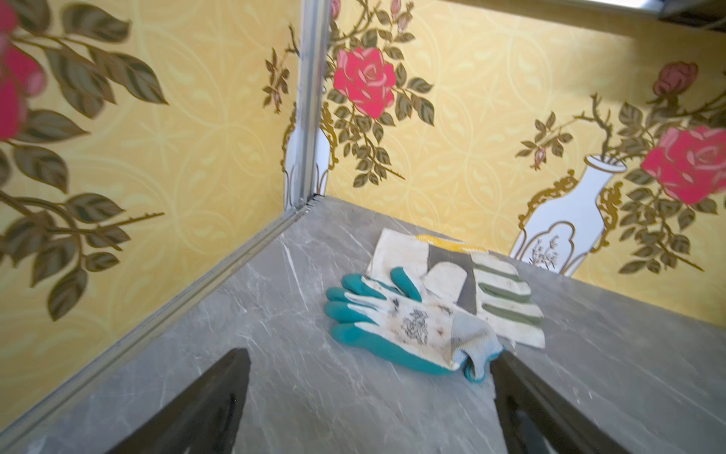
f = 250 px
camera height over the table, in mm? 249 millimetres
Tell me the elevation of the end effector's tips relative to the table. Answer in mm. 160 millimetres
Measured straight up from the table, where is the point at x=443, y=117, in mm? 203 millimetres
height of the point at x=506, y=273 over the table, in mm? 22 millimetres
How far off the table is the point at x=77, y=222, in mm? 97 millimetres
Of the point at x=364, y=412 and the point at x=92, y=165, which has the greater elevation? the point at x=92, y=165
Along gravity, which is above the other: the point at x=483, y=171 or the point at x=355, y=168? the point at x=483, y=171
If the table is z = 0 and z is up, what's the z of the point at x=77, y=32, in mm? 231 millimetres
